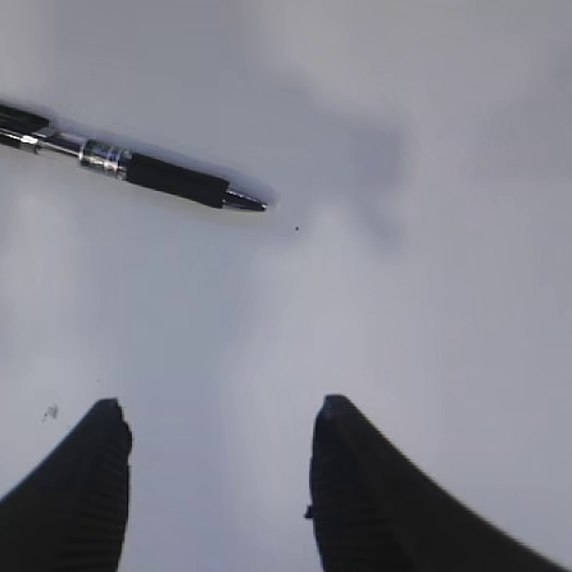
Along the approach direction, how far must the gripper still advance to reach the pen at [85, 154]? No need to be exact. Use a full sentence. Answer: The remaining forward travel before the fingers are even with the pen at [85, 154] is 138 millimetres.
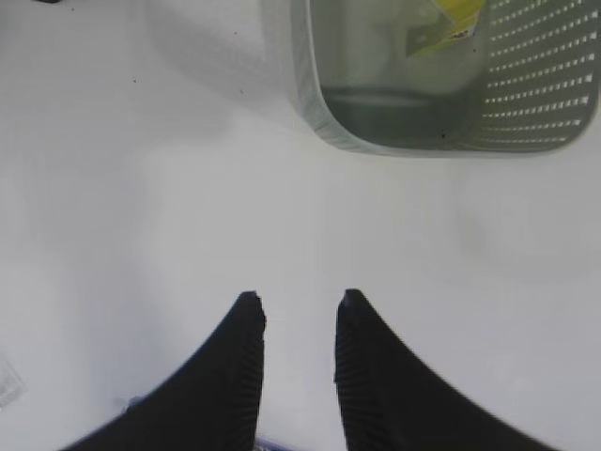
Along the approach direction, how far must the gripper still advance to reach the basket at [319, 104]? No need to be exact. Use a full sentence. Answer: The remaining forward travel before the fingers are even with the basket at [319, 104] is 112 millimetres.
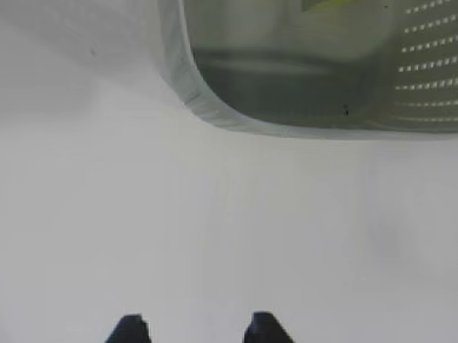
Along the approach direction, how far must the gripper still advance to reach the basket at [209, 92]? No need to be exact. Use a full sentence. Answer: The remaining forward travel before the fingers are even with the basket at [209, 92] is 110 millimetres.
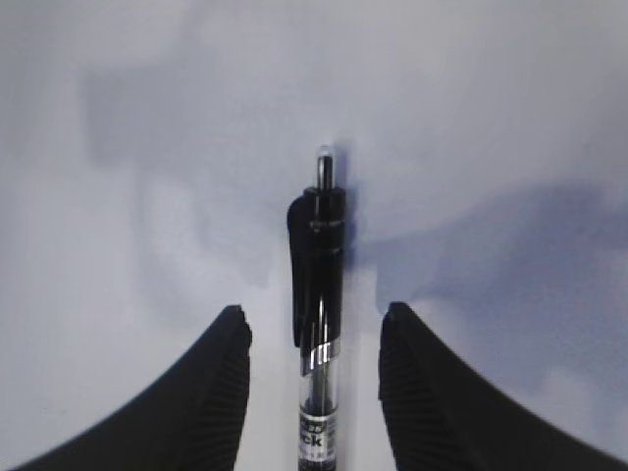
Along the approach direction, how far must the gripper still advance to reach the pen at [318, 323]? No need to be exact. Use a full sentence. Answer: The remaining forward travel before the fingers are even with the pen at [318, 323] is 10 millimetres.
